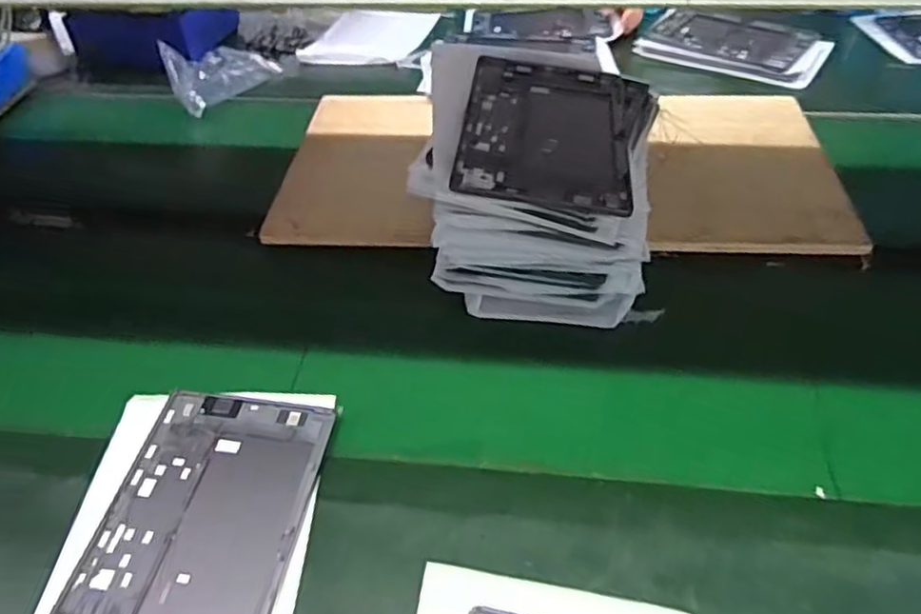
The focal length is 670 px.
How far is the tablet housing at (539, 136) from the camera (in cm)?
69.9
